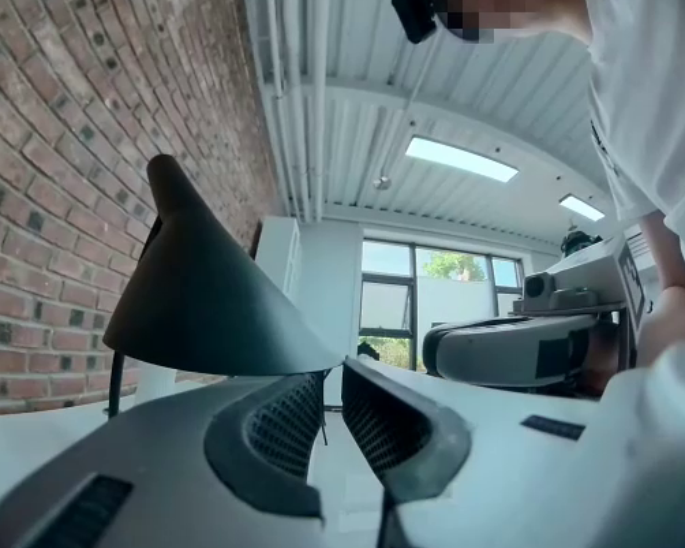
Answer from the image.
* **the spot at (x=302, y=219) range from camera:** 3.06 meters
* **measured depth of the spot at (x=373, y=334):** 3.19 meters
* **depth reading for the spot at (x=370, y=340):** 3.15 meters
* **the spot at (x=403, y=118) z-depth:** 1.50 meters
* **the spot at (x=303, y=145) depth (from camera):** 1.58 meters
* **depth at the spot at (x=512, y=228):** 3.35 meters
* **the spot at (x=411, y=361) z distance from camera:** 3.07 meters
